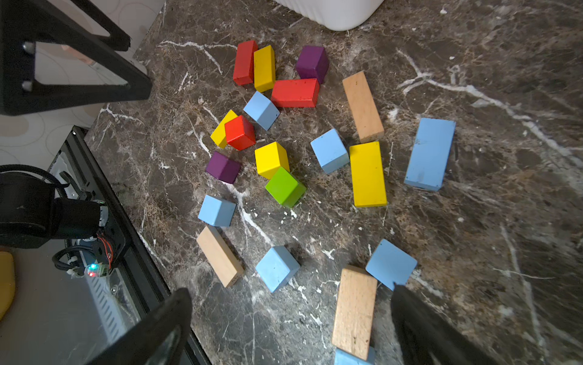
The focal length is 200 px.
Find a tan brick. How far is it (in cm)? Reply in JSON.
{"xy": [354, 312], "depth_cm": 17.2}
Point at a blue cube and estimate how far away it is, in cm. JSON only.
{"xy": [277, 269], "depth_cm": 20.6}
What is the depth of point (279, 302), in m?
0.229
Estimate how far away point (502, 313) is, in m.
0.159
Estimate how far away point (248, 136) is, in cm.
27.3
